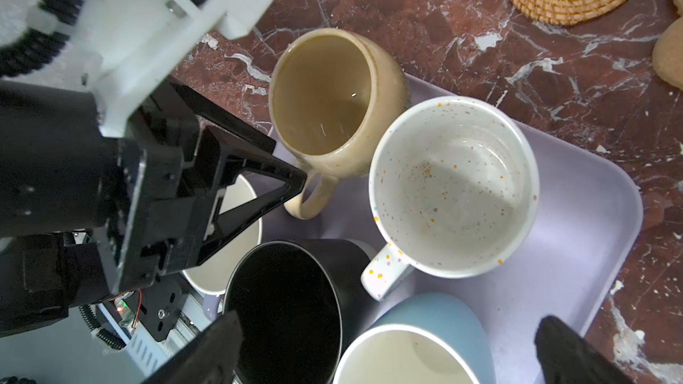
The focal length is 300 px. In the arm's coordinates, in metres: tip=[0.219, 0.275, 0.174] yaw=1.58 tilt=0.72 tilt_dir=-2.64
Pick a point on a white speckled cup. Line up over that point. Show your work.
White speckled cup: pixel (454, 171)
Where the gripper would land: (430, 279)
Error right in the picture ≈ 0.002 m
Error up in the picture ≈ 0.061 m
Picture right, in the arm's axes = (cos(yaw), sin(yaw)) = (cos(1.58), sin(1.58)) = (-0.009, 1.000)
Picture up, in the arm's axes = (-sin(yaw), cos(yaw)) = (-1.000, -0.009)
Move = error right * picture right + error up * picture up = 0.002 * (-0.009, 1.000) + 0.061 * (-1.000, -0.009) = (-0.061, 0.001) m
Target = tip + move = (0.219, 0.275) + (-0.061, 0.001) = (0.158, 0.276) m
Distance to move = sqrt((-0.061)^2 + 0.001^2) = 0.061 m
Lined up already (within 0.02 m)? 0.061 >= 0.02, so no
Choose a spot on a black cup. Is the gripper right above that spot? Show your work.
Black cup: pixel (298, 298)
Where the gripper would land: (430, 279)
Error right in the picture ≈ -0.123 m
Error up in the picture ≈ -0.035 m
Picture right, in the arm's axes = (cos(yaw), sin(yaw)) = (cos(1.58), sin(1.58)) = (-0.009, 1.000)
Picture up, in the arm's axes = (-sin(yaw), cos(yaw)) = (-1.000, -0.009)
Move = error right * picture right + error up * picture up = -0.123 * (-0.009, 1.000) + (-0.035) * (-1.000, -0.009) = (0.036, -0.123) m
Target = tip + move = (0.219, 0.275) + (0.036, -0.123) = (0.255, 0.152) m
Distance to move = sqrt(0.036^2 + (-0.123)^2) = 0.128 m
Lined up (within 0.02 m)? 0.128 >= 0.02, so no
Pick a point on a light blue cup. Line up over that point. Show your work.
Light blue cup: pixel (416, 370)
Where the gripper would land: (430, 279)
Error right in the picture ≈ -0.024 m
Error up in the picture ≈ -0.069 m
Picture right, in the arm's axes = (cos(yaw), sin(yaw)) = (cos(1.58), sin(1.58)) = (-0.009, 1.000)
Picture up, in the arm's axes = (-sin(yaw), cos(yaw)) = (-1.000, -0.009)
Move = error right * picture right + error up * picture up = -0.024 * (-0.009, 1.000) + (-0.069) * (-1.000, -0.009) = (0.069, -0.023) m
Target = tip + move = (0.219, 0.275) + (0.069, -0.023) = (0.288, 0.252) m
Distance to move = sqrt(0.069^2 + (-0.023)^2) = 0.073 m
Lined up already (within 0.02 m)? 0.073 >= 0.02, so no
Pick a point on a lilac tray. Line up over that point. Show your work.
Lilac tray: pixel (555, 278)
Where the gripper would land: (430, 279)
Error right in the picture ≈ 0.069 m
Error up in the picture ≈ -0.014 m
Picture right, in the arm's axes = (cos(yaw), sin(yaw)) = (cos(1.58), sin(1.58)) = (-0.009, 1.000)
Picture up, in the arm's axes = (-sin(yaw), cos(yaw)) = (-1.000, -0.009)
Move = error right * picture right + error up * picture up = 0.069 * (-0.009, 1.000) + (-0.014) * (-1.000, -0.009) = (0.013, 0.069) m
Target = tip + move = (0.219, 0.275) + (0.013, 0.069) = (0.232, 0.344) m
Distance to move = sqrt(0.013^2 + 0.069^2) = 0.070 m
Lined up already (within 0.02 m)? 0.070 >= 0.02, so no
